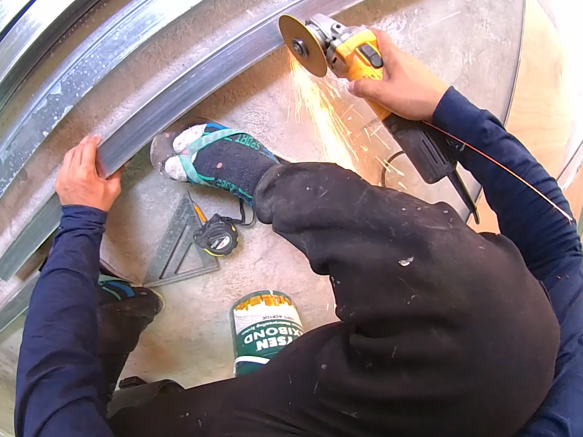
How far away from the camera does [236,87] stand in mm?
431

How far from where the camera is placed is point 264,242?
0.609 meters

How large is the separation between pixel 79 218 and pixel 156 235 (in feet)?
0.606

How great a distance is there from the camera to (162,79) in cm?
38.8

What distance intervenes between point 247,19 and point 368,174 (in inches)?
14.52

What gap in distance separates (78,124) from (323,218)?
41.9cm

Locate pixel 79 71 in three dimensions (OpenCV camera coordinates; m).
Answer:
(-0.290, -0.210, 0.295)

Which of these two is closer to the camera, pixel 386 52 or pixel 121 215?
pixel 386 52

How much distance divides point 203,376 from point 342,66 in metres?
0.913

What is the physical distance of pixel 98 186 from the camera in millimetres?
368

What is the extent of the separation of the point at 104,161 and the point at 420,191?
64.7 centimetres

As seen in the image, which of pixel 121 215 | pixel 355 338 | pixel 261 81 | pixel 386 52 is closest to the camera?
pixel 355 338

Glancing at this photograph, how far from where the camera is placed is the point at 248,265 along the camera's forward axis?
0.629 metres

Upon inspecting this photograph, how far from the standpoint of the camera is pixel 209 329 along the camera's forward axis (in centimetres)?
69.6

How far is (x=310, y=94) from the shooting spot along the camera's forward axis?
1.490 feet

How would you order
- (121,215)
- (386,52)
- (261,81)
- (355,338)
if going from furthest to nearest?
(121,215), (261,81), (386,52), (355,338)

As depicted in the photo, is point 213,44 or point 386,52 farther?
point 213,44

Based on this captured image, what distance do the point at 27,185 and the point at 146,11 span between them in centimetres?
39.3

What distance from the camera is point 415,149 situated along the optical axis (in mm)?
331

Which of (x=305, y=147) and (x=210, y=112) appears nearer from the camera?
(x=210, y=112)

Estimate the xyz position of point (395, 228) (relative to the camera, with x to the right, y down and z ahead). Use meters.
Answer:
(0.081, 0.008, 0.217)

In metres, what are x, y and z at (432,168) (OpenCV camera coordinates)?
(0.175, -0.058, 0.329)

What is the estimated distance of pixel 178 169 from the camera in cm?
41.3
